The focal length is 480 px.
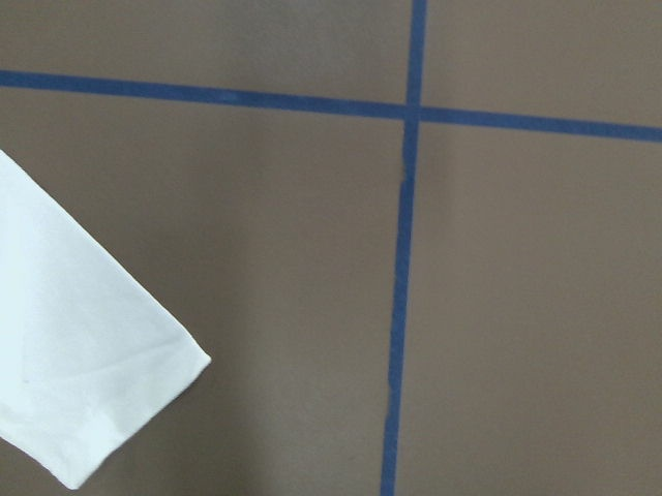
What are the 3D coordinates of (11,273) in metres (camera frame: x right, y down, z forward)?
(-0.201, 0.017, 0.300)

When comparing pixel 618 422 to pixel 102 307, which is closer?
pixel 102 307

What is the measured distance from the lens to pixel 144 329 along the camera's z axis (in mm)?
307

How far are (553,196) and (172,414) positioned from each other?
294 mm

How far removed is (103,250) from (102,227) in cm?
1.5

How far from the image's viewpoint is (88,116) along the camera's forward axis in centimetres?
30.1

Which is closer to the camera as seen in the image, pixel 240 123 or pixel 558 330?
pixel 240 123

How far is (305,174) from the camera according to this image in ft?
1.025

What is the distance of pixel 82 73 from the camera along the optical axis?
11.78 inches

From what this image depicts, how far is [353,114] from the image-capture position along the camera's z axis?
313 mm

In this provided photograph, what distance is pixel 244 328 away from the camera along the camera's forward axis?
31.3 cm

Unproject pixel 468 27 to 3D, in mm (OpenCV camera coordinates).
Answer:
(90, -146, 317)

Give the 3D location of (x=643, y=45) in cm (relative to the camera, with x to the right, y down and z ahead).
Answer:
(21.4, -13.8, 32.7)

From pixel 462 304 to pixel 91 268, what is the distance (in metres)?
0.243

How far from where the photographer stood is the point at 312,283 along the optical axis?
0.316 metres

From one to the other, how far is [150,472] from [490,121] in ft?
1.061

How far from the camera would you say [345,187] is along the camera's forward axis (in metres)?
0.315

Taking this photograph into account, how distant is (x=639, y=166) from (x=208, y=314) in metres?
0.311

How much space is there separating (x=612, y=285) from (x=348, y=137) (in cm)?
21.0

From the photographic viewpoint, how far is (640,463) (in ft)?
1.112
